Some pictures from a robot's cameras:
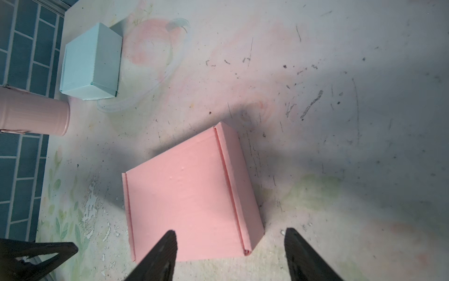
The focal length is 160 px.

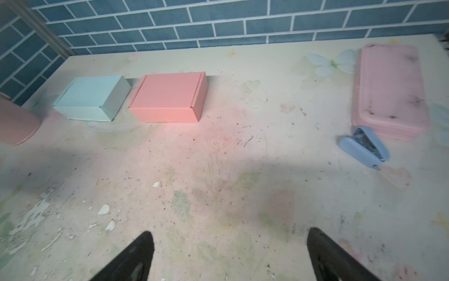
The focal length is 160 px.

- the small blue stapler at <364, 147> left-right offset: Right: 20.7 centimetres.
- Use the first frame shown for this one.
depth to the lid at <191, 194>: 15.3 centimetres.
